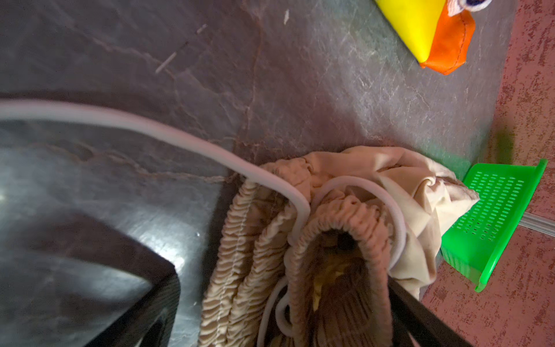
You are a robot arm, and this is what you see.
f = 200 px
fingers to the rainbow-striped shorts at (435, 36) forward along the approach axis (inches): 4
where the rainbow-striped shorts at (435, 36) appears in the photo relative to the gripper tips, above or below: above
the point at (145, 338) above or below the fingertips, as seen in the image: below
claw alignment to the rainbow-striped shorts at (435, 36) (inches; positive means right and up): [5, 4]
